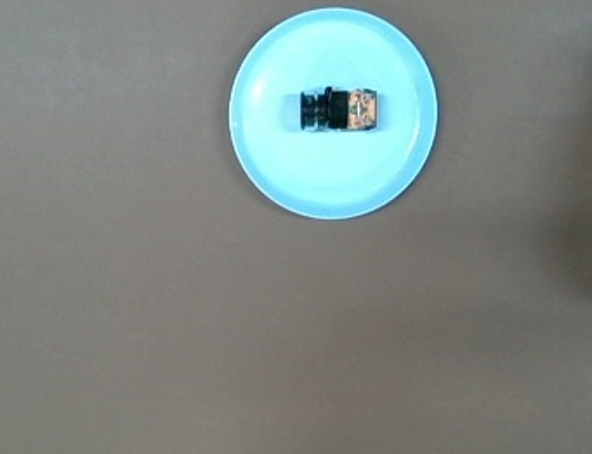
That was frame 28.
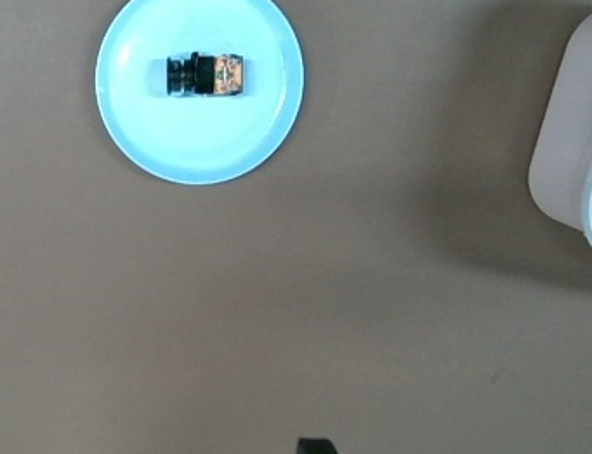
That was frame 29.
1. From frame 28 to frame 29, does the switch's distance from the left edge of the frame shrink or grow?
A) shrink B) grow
A
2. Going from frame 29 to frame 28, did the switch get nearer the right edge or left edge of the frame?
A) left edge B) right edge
B
